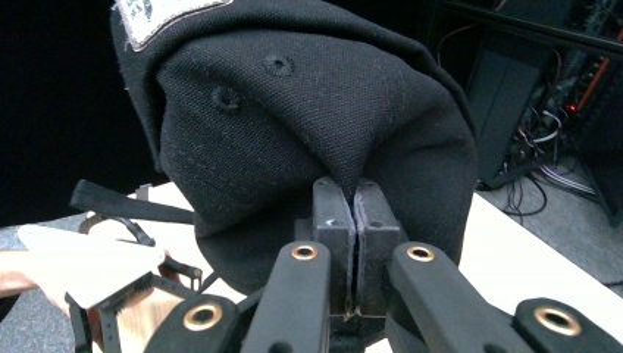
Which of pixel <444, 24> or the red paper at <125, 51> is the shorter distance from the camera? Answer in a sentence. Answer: I'd need a view that shows the red paper, and this one doesn't.
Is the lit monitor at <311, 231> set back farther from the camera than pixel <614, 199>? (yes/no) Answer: No lit monitor in view, so I can't say.
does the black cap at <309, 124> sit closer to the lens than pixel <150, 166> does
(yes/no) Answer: Yes.
